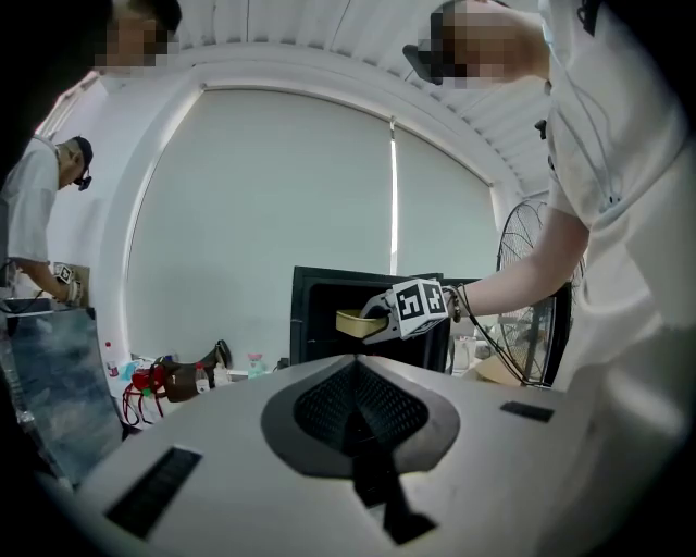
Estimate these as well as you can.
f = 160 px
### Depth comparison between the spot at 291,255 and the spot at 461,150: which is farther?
The spot at 461,150

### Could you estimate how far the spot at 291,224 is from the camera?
87.4cm

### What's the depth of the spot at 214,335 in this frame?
70.2cm

